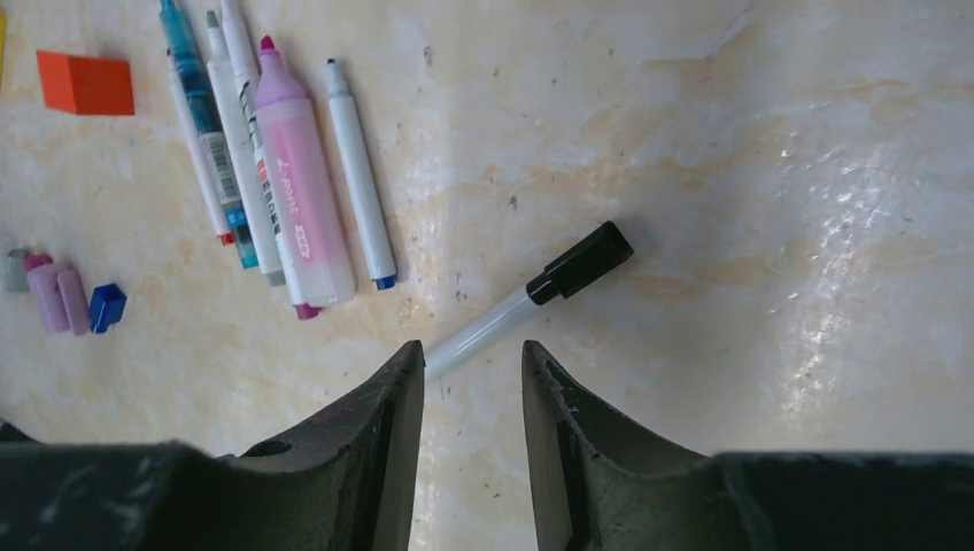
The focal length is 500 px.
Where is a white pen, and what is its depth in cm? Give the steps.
Location: (353, 152)
Edges: (330, 59), (386, 288)
Size in the image = √((386 - 330)² + (288 - 59)²) = 236 px
Real size ≈ 8.5 cm
Distance from the camera = focal length × real size / size in the image = 500 × 8.5 / 236 = 18.0 cm
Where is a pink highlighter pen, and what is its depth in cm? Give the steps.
Location: (316, 255)
Edges: (264, 37), (326, 305)
Size in the image = √((326 - 264)² + (305 - 37)²) = 275 px
Real size ≈ 10.3 cm
Distance from the camera = focal length × real size / size in the image = 500 × 10.3 / 275 = 18.7 cm
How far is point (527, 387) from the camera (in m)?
0.133
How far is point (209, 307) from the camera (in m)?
0.254
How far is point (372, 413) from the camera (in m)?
0.088
